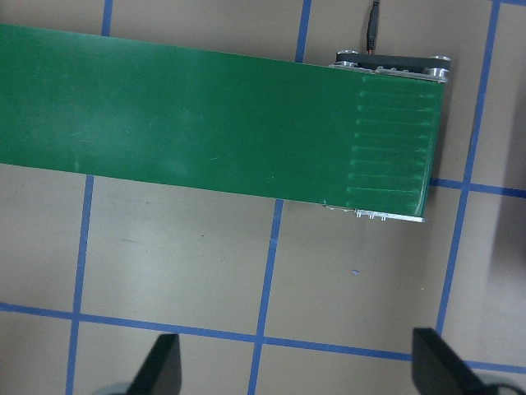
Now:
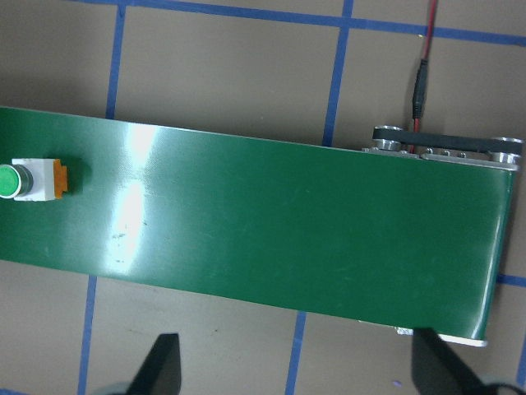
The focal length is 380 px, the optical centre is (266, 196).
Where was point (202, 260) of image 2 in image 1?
[195, 159]
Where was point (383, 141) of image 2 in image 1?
[344, 63]
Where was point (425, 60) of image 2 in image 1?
[377, 2]
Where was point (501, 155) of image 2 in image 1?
[435, 70]
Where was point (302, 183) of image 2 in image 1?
[279, 93]
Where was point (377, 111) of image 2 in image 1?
[338, 43]
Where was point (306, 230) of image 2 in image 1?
[283, 132]
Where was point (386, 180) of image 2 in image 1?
[347, 90]
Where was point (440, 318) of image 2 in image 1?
[390, 200]
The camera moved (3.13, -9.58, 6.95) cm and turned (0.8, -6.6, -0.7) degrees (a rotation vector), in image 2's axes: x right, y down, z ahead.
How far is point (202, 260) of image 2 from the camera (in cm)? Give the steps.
Match in image 1: (195, 159)
Lens distortion: small
With the camera's turn undone = (195, 159) rotated by (-0.8, 6.6, 0.7) degrees = (240, 164)
Shift in y = 164 − 260 = -96 px
Pixels from centre = 164 − 196 = -32 px
Depth = (focal length × move down − pixels from centre × move ahead) ÷ shift = (380 × (-9.58) − (-32) × 6.95) ÷ (-96) = (-3640.4 − (-222.4)) ÷ (-96) = -3418 ÷ (-96) = 35.6 cm
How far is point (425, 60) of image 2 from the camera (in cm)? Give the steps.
Match in image 1: (377, 2)
Lens distortion: small
With the camera's turn undone = (377, 2) rotated by (-0.8, 6.6, 0.7) degrees = (428, 2)
Shift in y = 2 − 60 = -58 px
Pixels from centre = 2 − 196 = -194 px
Depth = (focal length × move down − pixels from centre × move ahead) ÷ shift = (380 × (-9.58) − (-194) × 6.95) ÷ (-58) = (-3640.4 − (-1348.3)) ÷ (-58) = -2292.1 ÷ (-58) = 39.5 cm
